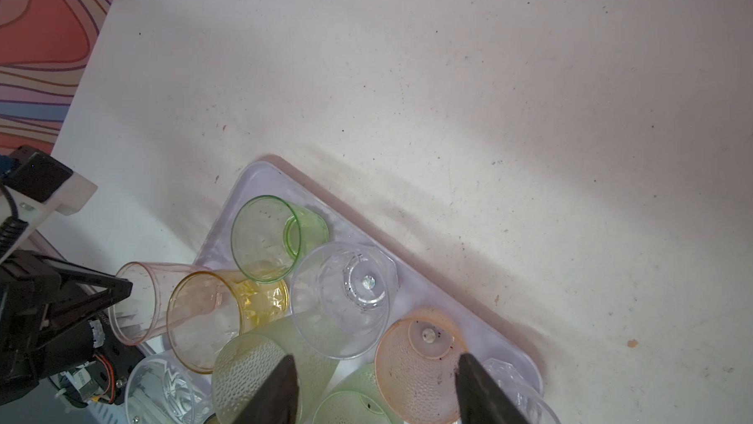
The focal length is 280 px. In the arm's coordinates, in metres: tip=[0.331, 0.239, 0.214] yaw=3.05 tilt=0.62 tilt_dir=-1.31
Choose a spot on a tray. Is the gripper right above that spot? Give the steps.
Tray: pixel (262, 179)
Spot straight below the gripper: (423, 288)
Error right in the picture ≈ -0.197 m
Error up in the picture ≈ 0.115 m
Picture right, in the arm's axes = (cos(yaw), sin(yaw)) = (cos(3.05), sin(3.05)) = (-0.996, 0.091)
Picture up, in the arm's axes = (-sin(yaw), cos(yaw)) = (-0.091, -0.996)
Move = error right × picture right + error up × picture up = -0.197 × (-0.996, 0.091) + 0.115 × (-0.091, -0.996) = (0.186, -0.132) m
Target = tip + move = (0.331, 0.239) + (0.186, -0.132) = (0.517, 0.107) m
Distance to move = √(0.186² + (-0.132)²) = 0.228 m
Lined up (within 0.02 m)? 0.228 ≥ 0.02, so no
